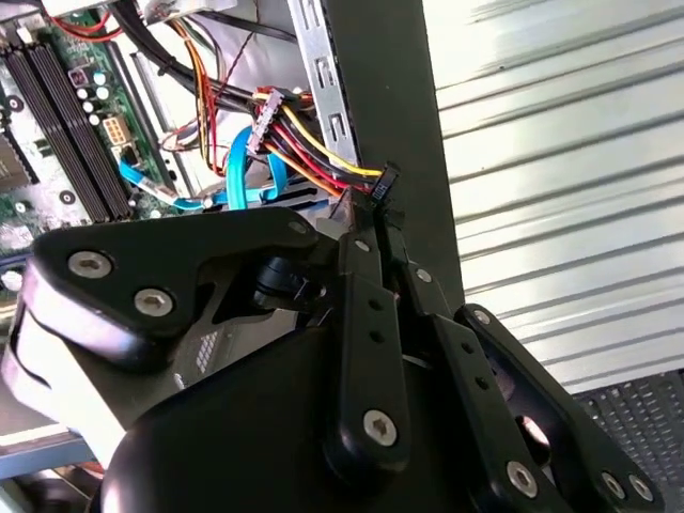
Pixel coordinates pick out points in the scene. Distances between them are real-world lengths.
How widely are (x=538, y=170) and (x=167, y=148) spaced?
314 mm

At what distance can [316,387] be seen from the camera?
75 mm

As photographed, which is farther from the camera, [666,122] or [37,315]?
[666,122]

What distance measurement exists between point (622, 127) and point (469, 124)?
0.133 metres

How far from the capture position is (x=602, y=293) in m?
0.433

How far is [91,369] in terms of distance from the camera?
6.6cm

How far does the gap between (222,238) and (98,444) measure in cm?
4.5

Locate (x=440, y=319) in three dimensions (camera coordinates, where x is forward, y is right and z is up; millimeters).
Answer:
(102, 24, -16)

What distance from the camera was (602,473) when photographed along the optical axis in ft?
0.271

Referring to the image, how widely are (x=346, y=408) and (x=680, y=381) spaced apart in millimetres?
606

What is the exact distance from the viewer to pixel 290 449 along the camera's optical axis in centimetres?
6.2

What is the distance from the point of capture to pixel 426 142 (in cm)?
18.0

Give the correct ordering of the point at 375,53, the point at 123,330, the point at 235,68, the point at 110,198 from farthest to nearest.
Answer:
the point at 110,198
the point at 235,68
the point at 375,53
the point at 123,330

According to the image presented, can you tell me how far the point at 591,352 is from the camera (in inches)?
18.34

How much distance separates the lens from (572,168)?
1.222ft

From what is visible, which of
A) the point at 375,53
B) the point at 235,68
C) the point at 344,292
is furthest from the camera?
the point at 235,68

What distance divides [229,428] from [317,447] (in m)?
0.014

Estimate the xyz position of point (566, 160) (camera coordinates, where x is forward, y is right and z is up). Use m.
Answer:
(0.369, 0.199, 0.082)

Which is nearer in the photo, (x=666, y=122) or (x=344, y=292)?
(x=344, y=292)

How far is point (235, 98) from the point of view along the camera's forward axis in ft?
0.903

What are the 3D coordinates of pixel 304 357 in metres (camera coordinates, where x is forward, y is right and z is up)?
(0.080, -0.007, -0.019)

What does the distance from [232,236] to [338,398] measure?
0.046 meters
